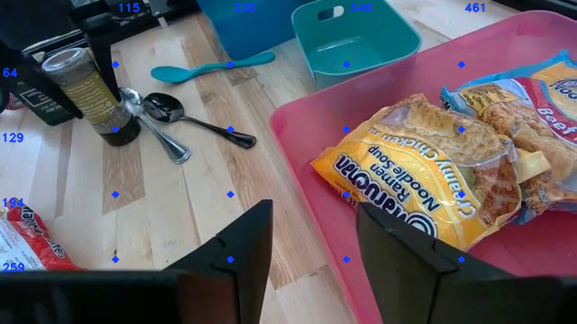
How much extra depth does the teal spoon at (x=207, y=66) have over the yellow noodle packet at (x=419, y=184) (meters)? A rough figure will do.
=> 0.22 m
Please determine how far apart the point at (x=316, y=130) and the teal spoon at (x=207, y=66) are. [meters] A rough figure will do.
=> 0.23 m
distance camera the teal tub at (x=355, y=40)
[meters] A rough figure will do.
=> 0.38 m
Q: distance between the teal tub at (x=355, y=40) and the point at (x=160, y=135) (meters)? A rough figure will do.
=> 0.27 m
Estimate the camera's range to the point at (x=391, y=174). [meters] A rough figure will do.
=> 0.21 m
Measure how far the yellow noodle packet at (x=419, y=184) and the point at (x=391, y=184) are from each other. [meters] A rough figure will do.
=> 0.02 m
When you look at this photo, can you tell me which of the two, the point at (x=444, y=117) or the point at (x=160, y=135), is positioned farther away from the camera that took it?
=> The point at (x=160, y=135)
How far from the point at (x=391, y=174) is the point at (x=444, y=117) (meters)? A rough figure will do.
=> 0.06 m
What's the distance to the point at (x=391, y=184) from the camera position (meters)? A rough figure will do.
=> 0.20 m
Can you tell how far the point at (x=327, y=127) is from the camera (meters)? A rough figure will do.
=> 0.26 m
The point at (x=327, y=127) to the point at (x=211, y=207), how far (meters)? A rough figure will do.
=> 0.13 m
